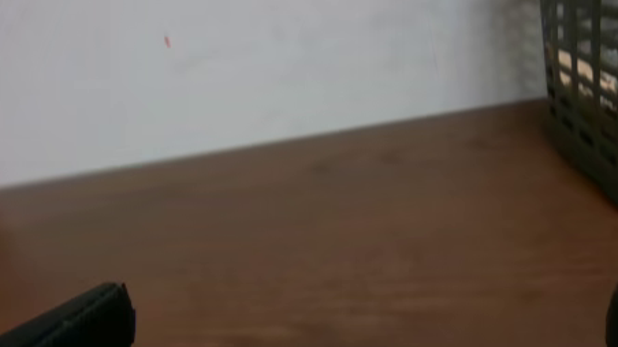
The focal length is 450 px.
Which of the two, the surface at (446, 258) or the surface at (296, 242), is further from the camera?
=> The surface at (296, 242)
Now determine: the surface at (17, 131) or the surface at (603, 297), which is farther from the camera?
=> The surface at (17, 131)
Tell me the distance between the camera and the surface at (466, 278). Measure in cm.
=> 35.1 centimeters
